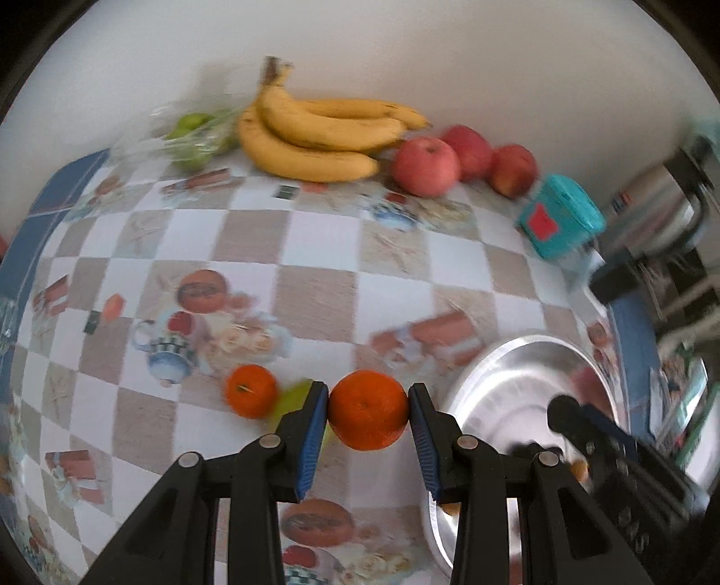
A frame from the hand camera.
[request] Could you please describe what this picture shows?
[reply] A black gripper holds an orange fruit above a table with a checked, patterned cloth, where bananas, red apples, other fruit and a shiny metal bowl or plate can also be seen.
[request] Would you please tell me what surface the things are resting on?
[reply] A table with a checked tablecloth
[request] camera to the teal box seen at <558, 216> distance pls
(in millimeters)
[reply] approx. 242 millimetres
